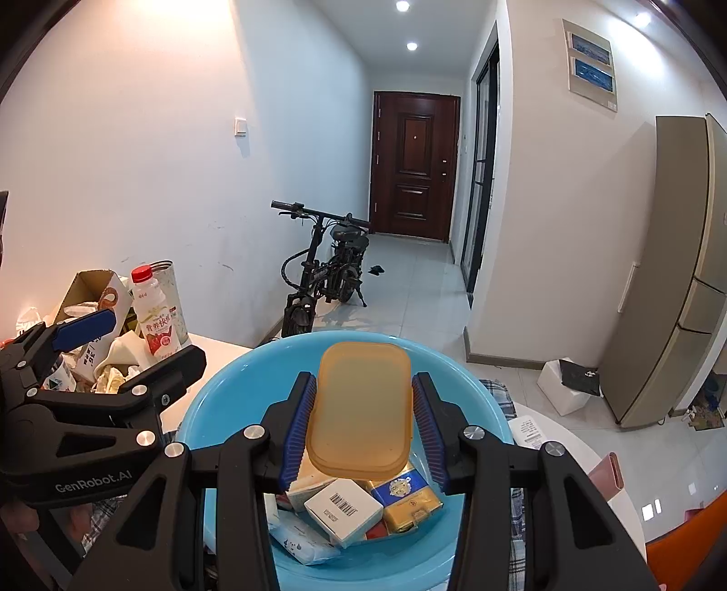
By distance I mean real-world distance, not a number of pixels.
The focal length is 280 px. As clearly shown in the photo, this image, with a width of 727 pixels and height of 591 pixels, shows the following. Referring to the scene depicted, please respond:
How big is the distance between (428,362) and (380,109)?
3903 millimetres

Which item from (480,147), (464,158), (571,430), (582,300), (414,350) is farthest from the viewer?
(464,158)

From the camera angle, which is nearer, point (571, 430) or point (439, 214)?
point (571, 430)

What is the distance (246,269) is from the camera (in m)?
1.354

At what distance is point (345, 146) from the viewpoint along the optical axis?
2.407 m

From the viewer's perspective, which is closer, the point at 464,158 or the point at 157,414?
the point at 157,414

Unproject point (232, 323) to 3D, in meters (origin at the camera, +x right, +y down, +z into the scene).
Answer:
(-0.662, 0.084, 1.302)

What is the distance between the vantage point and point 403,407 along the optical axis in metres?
0.104

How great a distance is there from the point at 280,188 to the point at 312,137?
592 mm

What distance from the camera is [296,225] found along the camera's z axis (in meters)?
1.814

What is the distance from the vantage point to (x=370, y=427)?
9.9cm

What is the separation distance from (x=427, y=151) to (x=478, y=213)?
1.620 meters

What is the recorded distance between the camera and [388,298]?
2.298 meters

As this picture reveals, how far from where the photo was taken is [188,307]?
98.4 cm

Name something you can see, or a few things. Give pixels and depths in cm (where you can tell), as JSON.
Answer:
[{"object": "white table", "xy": [214, 348], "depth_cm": 48.8}, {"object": "tissue pack", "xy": [300, 546]}, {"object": "white barcode box", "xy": [343, 509], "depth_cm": 19.1}, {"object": "blue basin", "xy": [218, 409], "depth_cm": 24.4}, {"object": "amber lid", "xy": [359, 409], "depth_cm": 10.3}]

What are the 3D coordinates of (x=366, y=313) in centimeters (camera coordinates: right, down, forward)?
(2.4, 4.8, 206.2)

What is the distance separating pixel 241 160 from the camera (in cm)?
110.4

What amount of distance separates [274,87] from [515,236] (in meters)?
1.518
